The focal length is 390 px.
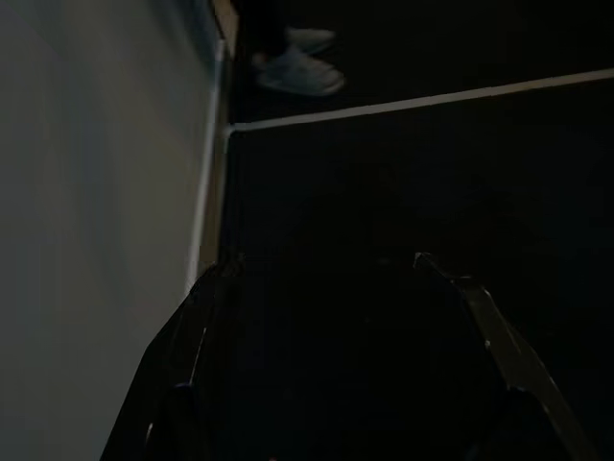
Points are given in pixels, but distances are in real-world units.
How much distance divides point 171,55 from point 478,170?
0.789m

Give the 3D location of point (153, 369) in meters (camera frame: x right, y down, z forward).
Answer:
(-0.028, 0.025, 0.068)

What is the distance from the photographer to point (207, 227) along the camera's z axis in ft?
3.118

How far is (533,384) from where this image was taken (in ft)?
0.216

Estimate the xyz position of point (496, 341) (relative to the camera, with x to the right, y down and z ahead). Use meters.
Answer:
(0.035, 0.021, 0.073)

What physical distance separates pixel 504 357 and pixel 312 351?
2.522 ft

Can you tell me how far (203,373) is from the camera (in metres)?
0.070

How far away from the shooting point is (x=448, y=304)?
0.298ft

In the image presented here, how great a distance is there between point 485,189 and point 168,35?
839 millimetres

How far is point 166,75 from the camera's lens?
891 millimetres

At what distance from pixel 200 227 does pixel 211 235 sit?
0.038 meters

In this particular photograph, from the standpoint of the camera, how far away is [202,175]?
1.002m

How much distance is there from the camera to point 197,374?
0.069 metres

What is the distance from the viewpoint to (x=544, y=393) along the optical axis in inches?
2.56

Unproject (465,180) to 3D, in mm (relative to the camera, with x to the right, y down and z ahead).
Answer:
(369, -116, 937)

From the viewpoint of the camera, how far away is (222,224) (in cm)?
97.3

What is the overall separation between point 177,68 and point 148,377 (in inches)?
40.54

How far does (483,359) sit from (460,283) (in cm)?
1.8
